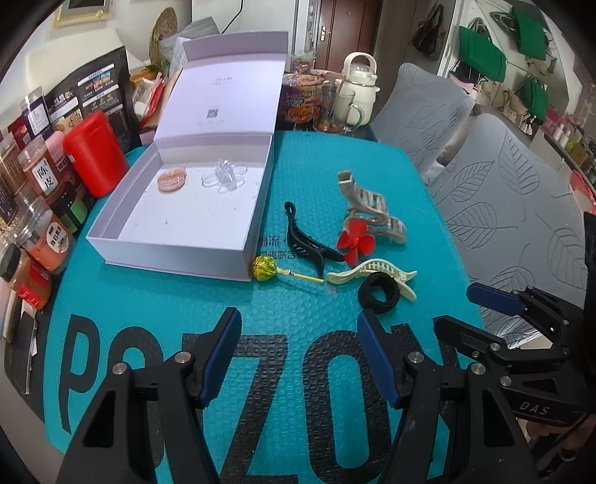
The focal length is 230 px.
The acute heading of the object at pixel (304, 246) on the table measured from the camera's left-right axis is 52 degrees.
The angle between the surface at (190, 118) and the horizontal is 31 degrees.
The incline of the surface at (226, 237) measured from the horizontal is 1 degree.
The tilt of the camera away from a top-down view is 36 degrees.
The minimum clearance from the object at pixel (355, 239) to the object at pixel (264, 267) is 4.5 centimetres.
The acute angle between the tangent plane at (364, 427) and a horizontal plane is 0 degrees.
